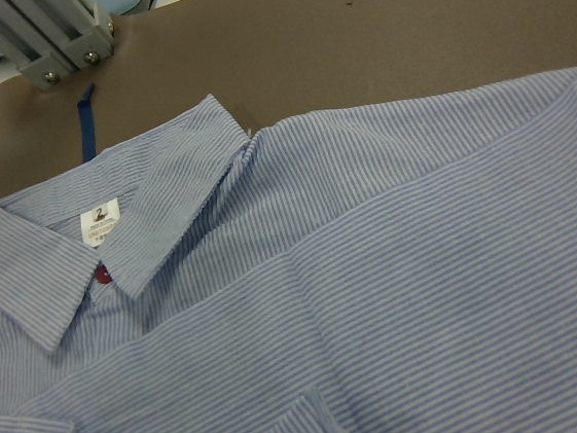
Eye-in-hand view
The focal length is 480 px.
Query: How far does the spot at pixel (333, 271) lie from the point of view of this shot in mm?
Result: 208
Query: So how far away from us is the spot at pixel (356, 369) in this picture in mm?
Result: 189
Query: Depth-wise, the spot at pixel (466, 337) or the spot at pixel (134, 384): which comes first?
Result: spot at pixel (466, 337)
